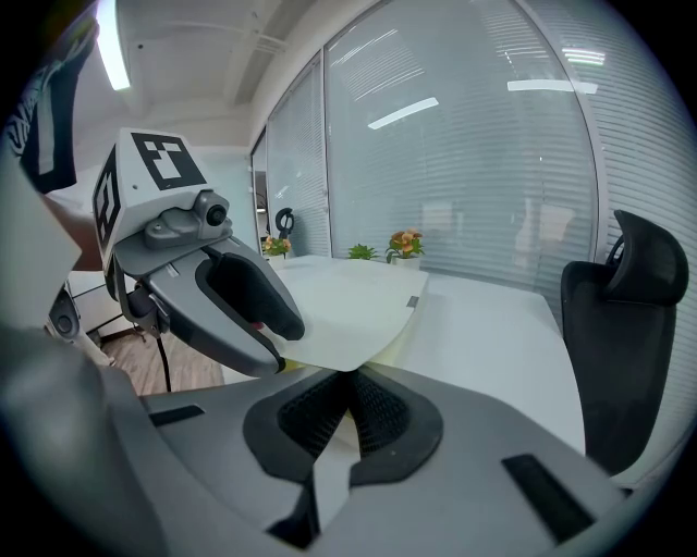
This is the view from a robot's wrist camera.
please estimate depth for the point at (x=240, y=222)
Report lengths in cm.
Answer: 213.1cm.
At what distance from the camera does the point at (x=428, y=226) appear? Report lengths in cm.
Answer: 52.3cm.
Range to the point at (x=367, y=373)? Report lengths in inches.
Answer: 3.5in.
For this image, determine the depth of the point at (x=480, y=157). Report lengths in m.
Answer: 0.340m.
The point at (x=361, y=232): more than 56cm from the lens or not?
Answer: Yes.
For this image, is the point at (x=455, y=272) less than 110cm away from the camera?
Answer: Yes.
